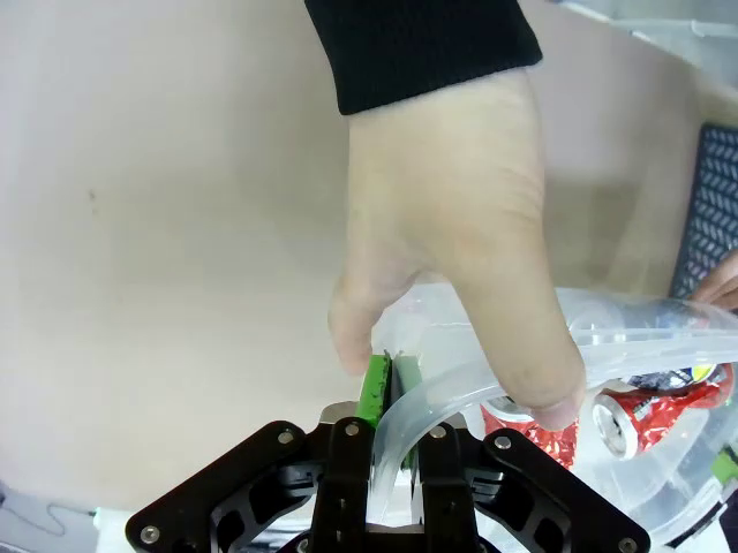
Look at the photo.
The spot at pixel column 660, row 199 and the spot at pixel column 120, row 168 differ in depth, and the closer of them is the spot at pixel column 120, row 168.
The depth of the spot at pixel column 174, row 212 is 29.0 centimetres.
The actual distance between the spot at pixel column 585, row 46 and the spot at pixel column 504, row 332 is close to 29.9 centimetres.
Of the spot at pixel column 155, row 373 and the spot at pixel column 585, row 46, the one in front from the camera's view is the spot at pixel column 585, row 46.
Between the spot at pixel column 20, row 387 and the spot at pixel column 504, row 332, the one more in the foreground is the spot at pixel column 504, row 332.
